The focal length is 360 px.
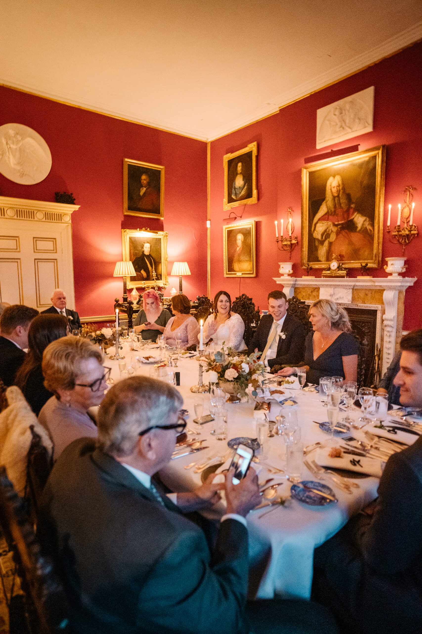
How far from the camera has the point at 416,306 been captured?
4.48m

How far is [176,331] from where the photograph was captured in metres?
4.42

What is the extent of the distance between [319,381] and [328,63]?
4.60m

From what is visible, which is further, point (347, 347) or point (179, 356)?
point (179, 356)

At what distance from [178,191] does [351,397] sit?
6260 millimetres

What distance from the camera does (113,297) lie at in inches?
259

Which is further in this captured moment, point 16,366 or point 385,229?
point 385,229

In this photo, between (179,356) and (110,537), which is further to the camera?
(179,356)

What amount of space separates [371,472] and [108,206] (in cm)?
614

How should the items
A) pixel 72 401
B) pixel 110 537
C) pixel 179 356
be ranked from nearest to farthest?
pixel 110 537, pixel 72 401, pixel 179 356

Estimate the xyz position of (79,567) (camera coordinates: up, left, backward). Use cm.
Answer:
(-60, 31, -85)

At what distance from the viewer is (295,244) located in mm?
5879

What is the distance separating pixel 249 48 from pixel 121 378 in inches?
178

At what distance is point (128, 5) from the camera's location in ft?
12.7

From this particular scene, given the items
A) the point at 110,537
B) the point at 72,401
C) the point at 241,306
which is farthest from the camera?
the point at 241,306

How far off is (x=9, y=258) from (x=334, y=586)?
5771 mm

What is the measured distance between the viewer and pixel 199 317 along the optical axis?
18.0 ft

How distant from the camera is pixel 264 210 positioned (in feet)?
21.4

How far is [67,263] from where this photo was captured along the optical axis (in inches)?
233

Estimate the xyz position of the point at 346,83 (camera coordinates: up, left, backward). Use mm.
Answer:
(3275, -1913, -5000)

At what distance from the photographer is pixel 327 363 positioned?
118 inches

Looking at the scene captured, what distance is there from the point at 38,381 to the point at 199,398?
0.96m

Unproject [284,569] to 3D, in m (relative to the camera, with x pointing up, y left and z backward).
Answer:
(-0.83, -0.24, -1.17)
